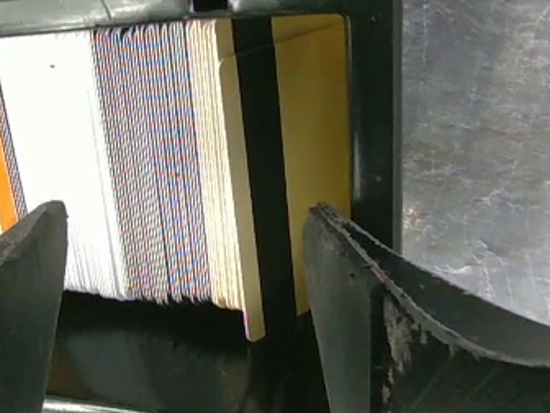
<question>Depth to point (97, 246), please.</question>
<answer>0.189 meters</answer>
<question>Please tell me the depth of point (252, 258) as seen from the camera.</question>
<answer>0.177 meters</answer>
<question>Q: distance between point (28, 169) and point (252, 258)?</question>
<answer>0.070 meters</answer>
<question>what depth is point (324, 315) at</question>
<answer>0.135 meters</answer>
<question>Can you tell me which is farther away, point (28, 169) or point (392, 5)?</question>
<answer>point (28, 169)</answer>
